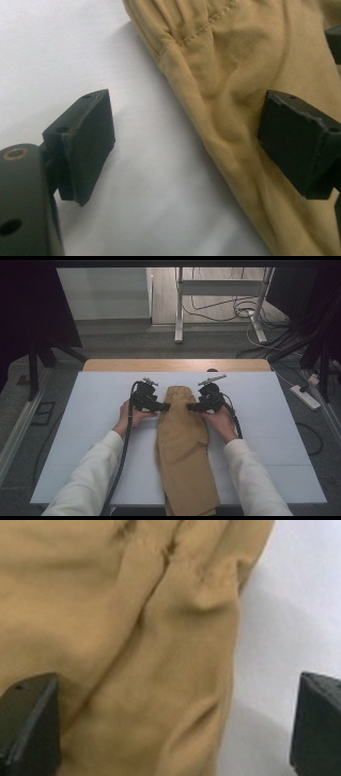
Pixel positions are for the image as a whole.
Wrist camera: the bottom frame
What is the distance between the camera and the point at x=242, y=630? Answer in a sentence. The point at x=242, y=630 is at a depth of 13.1 centimeters.
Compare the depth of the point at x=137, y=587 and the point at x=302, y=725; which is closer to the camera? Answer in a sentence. Between the point at x=137, y=587 and the point at x=302, y=725, the lens is nearest to the point at x=302, y=725.
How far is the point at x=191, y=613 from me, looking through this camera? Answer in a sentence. The range from the camera to the point at x=191, y=613 is 12.2 centimeters.
